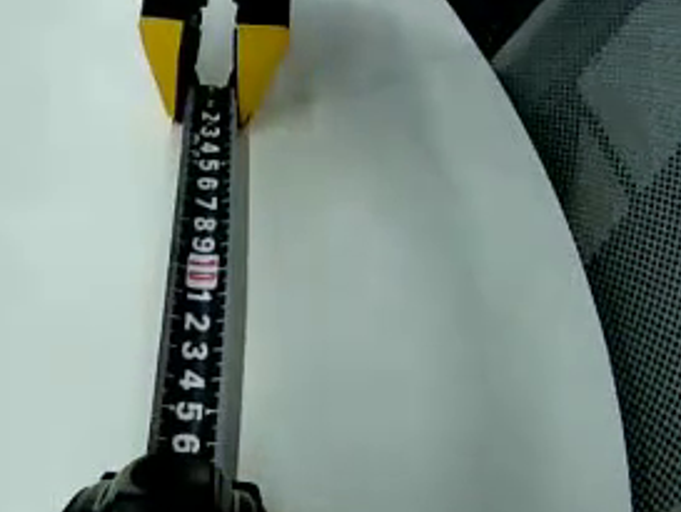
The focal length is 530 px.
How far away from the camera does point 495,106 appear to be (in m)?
0.296

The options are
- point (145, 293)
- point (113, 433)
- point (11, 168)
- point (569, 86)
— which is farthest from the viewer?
point (569, 86)

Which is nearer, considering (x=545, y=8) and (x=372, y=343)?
(x=372, y=343)

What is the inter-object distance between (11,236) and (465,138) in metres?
0.220

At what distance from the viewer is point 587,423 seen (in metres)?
0.189

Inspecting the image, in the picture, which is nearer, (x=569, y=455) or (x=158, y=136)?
(x=569, y=455)

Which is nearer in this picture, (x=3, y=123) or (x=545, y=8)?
(x=3, y=123)

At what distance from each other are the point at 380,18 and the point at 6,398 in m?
0.314

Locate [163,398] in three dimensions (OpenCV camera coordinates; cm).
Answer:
(-5.2, 4.2, 14.7)

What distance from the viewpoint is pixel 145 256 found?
185mm

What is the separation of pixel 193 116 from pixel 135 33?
0.102m

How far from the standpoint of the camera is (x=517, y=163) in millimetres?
268

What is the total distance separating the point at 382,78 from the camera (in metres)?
0.285

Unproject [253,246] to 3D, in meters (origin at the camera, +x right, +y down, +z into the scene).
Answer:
(-0.033, -0.004, 0.197)

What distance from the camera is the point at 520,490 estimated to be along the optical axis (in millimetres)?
166

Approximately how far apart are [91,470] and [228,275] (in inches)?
3.10

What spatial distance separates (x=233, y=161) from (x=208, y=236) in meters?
0.040

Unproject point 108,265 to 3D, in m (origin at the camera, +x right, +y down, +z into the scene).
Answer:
(-0.083, 0.002, 0.179)

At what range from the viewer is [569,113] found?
0.938ft

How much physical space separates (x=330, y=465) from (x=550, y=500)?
0.279 ft

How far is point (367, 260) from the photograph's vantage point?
20.5 cm

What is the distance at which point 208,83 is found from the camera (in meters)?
0.253

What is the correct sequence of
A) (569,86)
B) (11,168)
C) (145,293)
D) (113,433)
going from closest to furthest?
(113,433)
(145,293)
(11,168)
(569,86)
